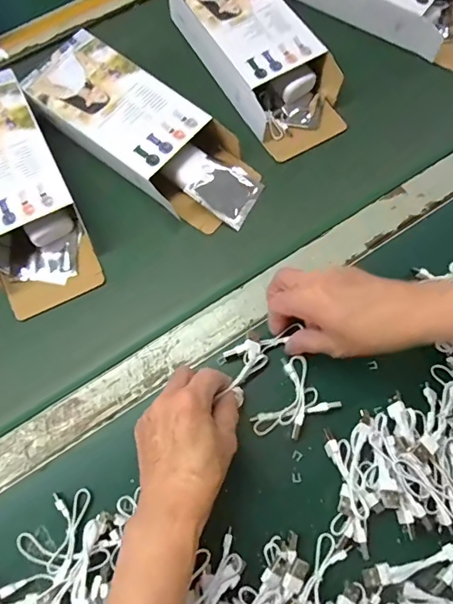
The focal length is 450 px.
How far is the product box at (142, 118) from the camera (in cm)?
47.7
